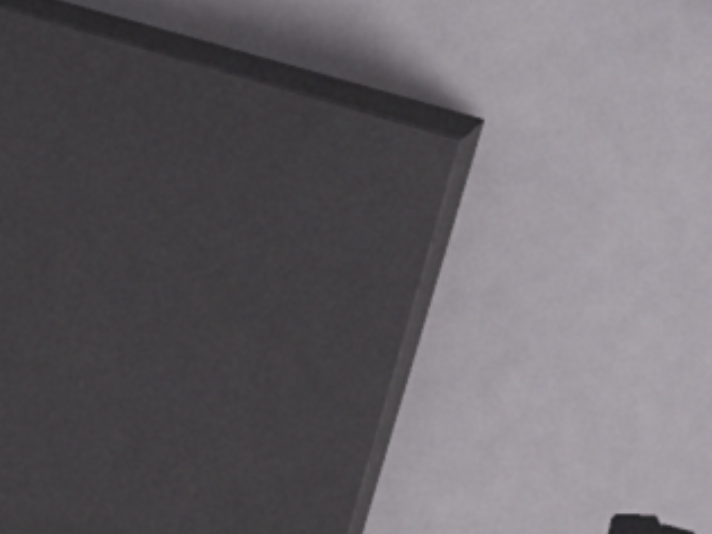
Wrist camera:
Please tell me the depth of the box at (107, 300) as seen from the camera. roughly 20.8 centimetres
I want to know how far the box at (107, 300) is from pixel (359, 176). roughly 8.2 centimetres
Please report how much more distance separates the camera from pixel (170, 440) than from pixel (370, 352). roughly 2.9 centimetres
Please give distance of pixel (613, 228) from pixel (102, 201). roughly 13.1 centimetres
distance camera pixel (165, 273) roughly 20.0 centimetres
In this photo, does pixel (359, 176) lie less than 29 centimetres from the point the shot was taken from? yes
